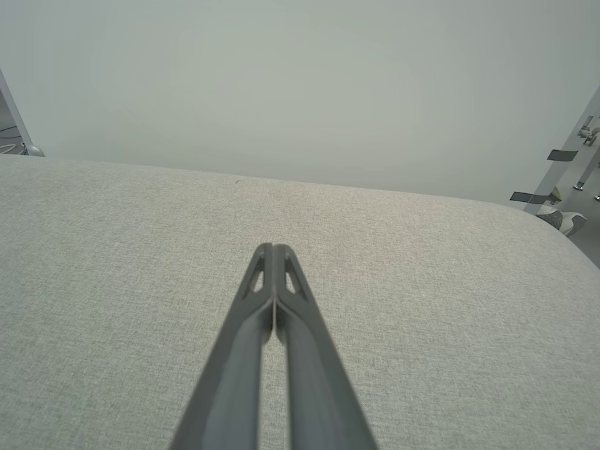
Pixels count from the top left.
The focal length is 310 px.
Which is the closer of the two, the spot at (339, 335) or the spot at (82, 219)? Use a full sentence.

Comparing the spot at (339, 335) with the spot at (82, 219), the nearer to the camera is the spot at (339, 335).

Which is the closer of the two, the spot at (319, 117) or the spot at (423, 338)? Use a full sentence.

Comparing the spot at (319, 117) with the spot at (423, 338), the nearer to the camera is the spot at (423, 338).

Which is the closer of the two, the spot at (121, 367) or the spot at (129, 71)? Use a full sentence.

Comparing the spot at (121, 367) with the spot at (129, 71), the nearer to the camera is the spot at (121, 367).

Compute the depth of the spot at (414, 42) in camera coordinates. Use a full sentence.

The camera depth at the spot at (414, 42) is 51.0 cm.

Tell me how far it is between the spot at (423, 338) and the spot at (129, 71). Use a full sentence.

The direct distance between the spot at (423, 338) and the spot at (129, 71) works out to 68.1 cm.

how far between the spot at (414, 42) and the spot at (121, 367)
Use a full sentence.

A straight line from the spot at (414, 42) to the spot at (121, 367) would be 59.0 cm long.

